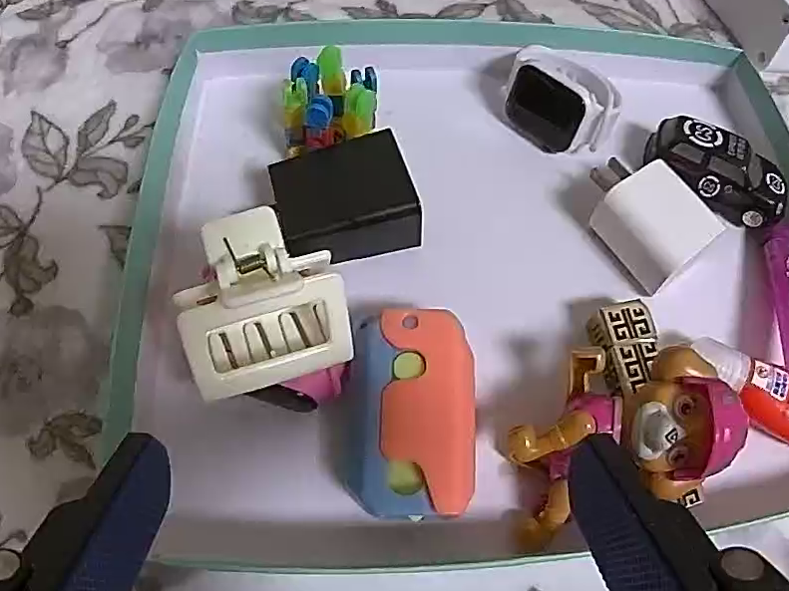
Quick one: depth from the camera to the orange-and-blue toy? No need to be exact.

About 19 cm.

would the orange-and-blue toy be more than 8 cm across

No.

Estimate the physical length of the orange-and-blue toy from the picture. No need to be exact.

About 7 cm.

